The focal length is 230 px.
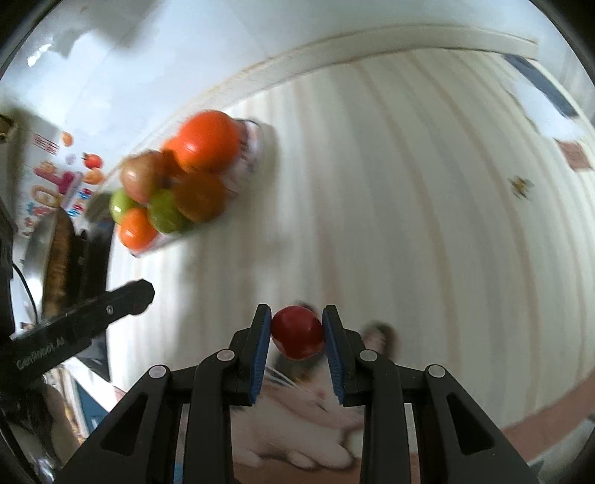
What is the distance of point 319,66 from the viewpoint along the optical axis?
268 millimetres

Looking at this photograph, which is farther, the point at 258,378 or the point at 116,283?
the point at 116,283

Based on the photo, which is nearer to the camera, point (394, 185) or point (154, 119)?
point (394, 185)

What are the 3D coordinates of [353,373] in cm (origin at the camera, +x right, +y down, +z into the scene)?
(1.9, 4.1, 6.9)

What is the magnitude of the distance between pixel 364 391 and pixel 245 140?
0.27 meters

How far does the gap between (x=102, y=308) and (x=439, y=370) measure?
0.19 m

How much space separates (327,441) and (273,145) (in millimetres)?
325

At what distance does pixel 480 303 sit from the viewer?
0.14 metres

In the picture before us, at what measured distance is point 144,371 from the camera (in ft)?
0.89

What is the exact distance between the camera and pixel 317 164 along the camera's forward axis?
0.23 metres

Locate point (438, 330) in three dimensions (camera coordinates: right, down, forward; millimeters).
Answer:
(114, 62, 150)

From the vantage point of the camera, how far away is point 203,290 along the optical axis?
24.9 centimetres

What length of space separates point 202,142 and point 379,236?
0.657 ft

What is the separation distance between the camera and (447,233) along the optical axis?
0.535 feet

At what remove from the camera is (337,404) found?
16.6cm

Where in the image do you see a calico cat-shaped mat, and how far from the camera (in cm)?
(309, 417), 17.1 cm

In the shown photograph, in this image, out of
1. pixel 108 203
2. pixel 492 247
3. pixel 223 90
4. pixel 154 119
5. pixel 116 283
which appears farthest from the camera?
pixel 108 203

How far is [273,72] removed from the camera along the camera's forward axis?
27.3 cm
